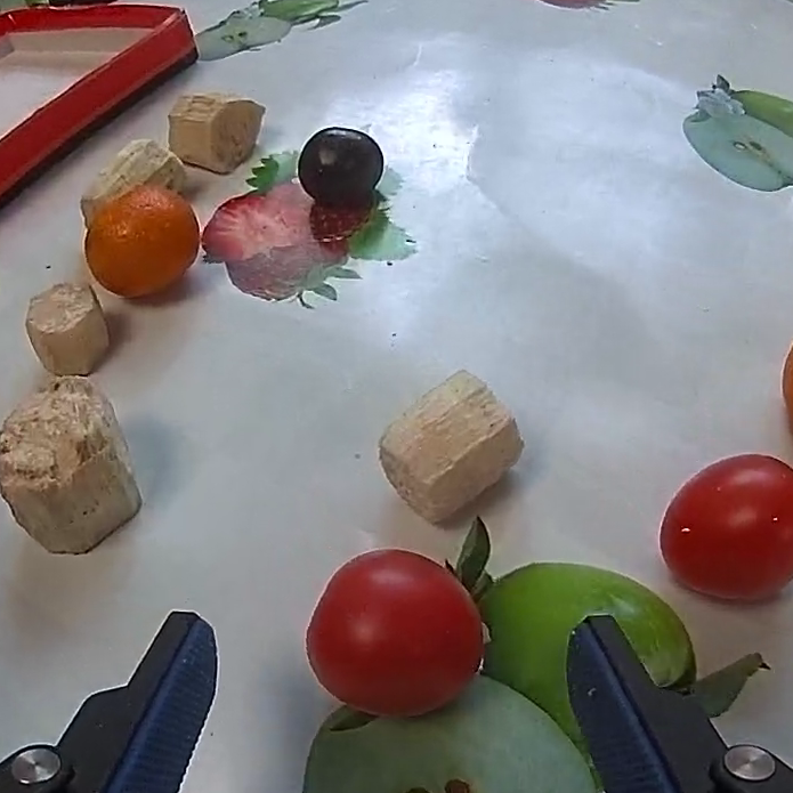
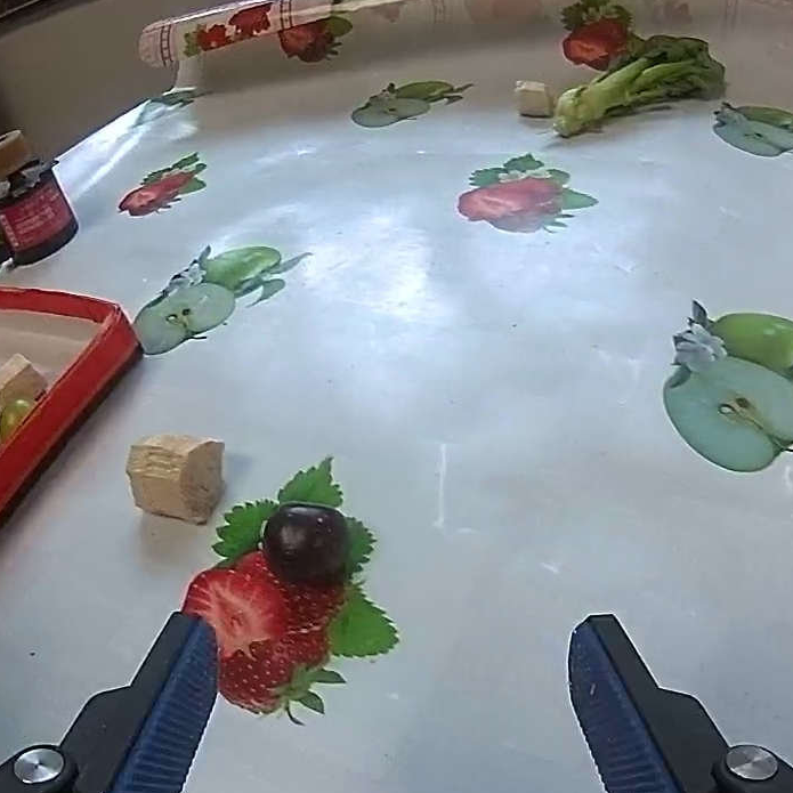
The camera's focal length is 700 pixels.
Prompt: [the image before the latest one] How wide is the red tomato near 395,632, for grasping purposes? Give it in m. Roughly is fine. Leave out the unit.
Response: 0.03

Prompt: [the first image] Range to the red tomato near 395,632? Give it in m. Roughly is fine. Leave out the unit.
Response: 0.12

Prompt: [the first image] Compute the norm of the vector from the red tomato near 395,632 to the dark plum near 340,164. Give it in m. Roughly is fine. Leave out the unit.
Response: 0.15

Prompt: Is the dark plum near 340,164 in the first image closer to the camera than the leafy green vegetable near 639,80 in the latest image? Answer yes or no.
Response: Yes

